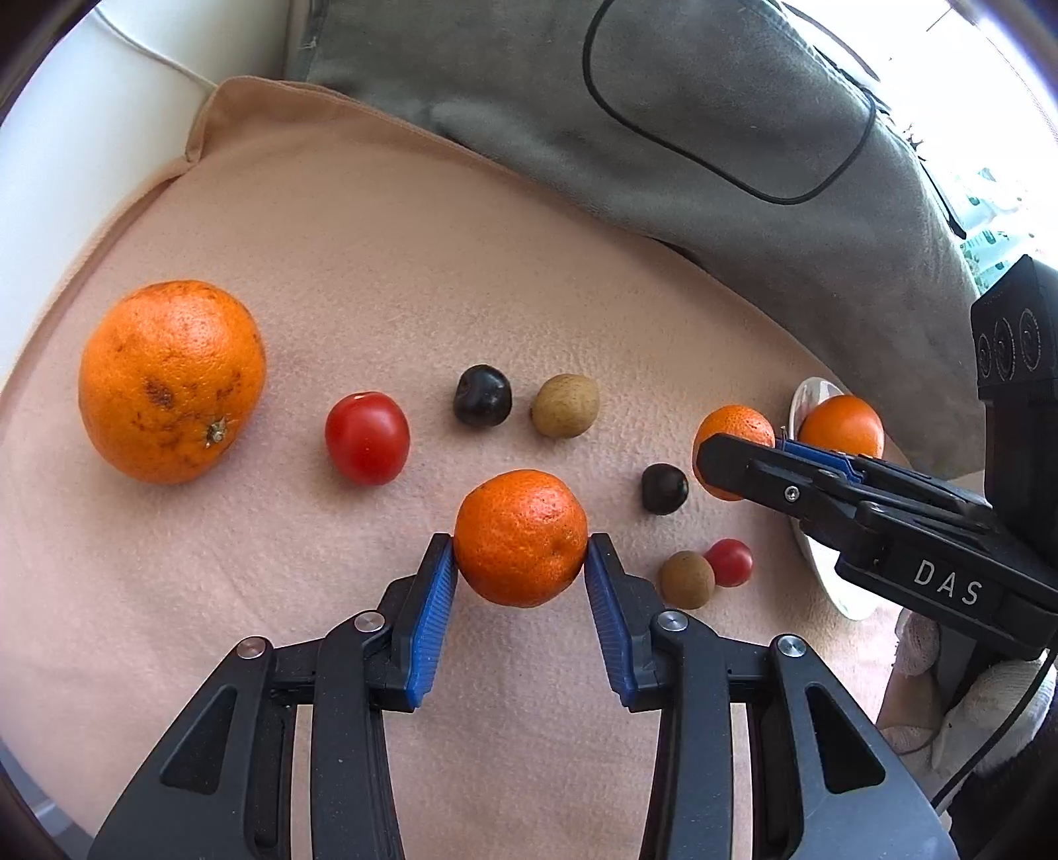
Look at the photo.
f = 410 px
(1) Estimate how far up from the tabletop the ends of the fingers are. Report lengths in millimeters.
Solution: 26
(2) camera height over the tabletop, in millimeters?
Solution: 152
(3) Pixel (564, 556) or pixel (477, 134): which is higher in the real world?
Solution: pixel (564, 556)
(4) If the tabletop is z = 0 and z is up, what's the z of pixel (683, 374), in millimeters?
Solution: 0
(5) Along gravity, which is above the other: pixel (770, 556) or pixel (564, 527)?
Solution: pixel (564, 527)
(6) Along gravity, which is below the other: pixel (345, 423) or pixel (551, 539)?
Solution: pixel (345, 423)
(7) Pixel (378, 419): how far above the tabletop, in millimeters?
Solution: 24
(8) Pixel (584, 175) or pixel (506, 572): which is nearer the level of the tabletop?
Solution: pixel (584, 175)
